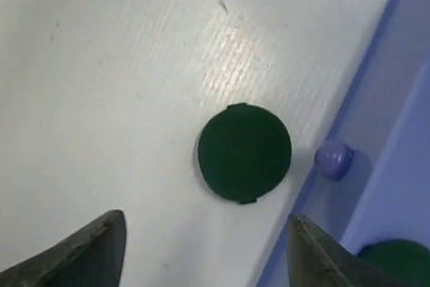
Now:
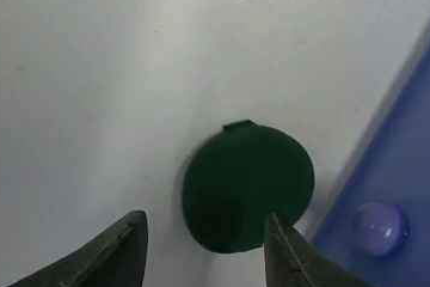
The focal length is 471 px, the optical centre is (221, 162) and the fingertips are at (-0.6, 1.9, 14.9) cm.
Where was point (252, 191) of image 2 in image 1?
[248, 147]
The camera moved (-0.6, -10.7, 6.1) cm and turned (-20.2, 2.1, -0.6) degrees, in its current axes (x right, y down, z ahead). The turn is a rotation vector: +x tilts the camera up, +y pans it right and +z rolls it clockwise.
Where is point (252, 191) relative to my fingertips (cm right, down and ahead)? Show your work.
Match in image 1: (248, 147)
Lens distortion: small
Corrected for the turn = (248, 147) rotated by (20.2, -2.1, 0.6) degrees = (233, -28)
Parallax in y = -28 - 191 = -219 px
Pixels from centre = -28 - 162 = -190 px
Depth = (focal length * move down - pixels from centre * move ahead) / parallax = (471 * (-10.7) - (-190) * 6.1) / (-219) = (-5039.7 - (-1159)) / (-219) = -3880.7 / (-219) = 17.7 cm
Right of the camera = (x - centre x) * depth / focal length = (252 - 221) * 17.7 / 471 = 1.2 cm
Down from the camera = (y - centre y) * depth / focal length = (191 - 162) * 17.7 / 471 = 1.1 cm
From the fingertips = (right, down, depth) - fingertips = (1.2, 1.1, 17.7) - (-0.6, 1.9, 14.9) = (1.8, -0.8, 2.8) cm
Between the fingers? no
